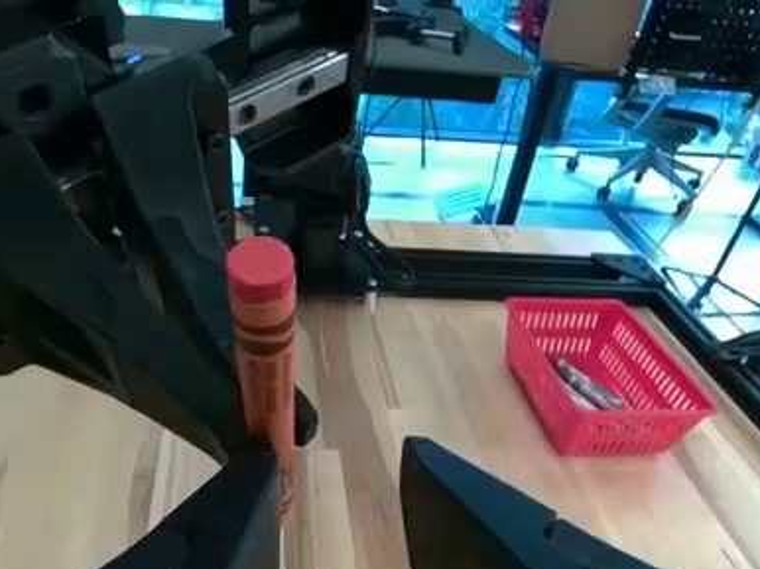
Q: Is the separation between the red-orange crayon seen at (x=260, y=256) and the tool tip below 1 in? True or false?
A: False.
